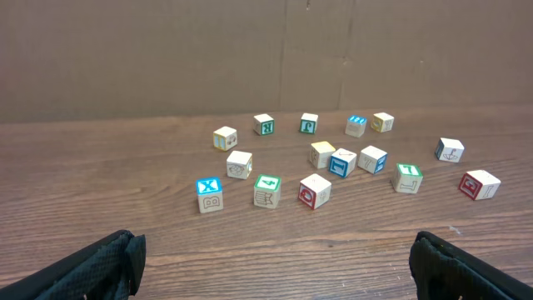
Question: How wide is the white block at (x=239, y=159), so I know how far to open the claw in centimetres? Number only.
Answer: 3.7

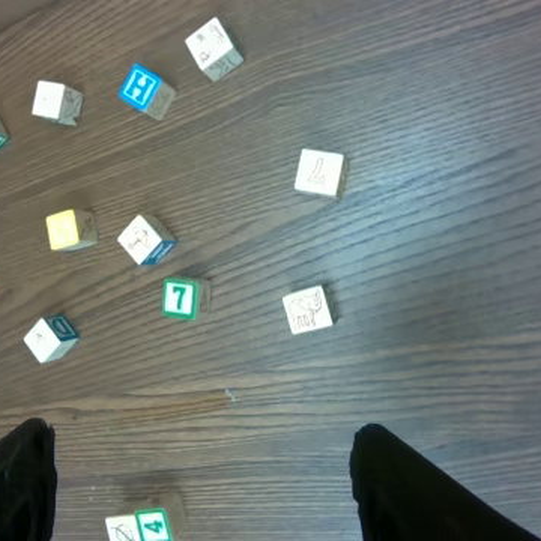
Question: How wide is the white cube at (x=211, y=45), so I know how far to open the claw in centimetres? Number only.
Answer: 2.9

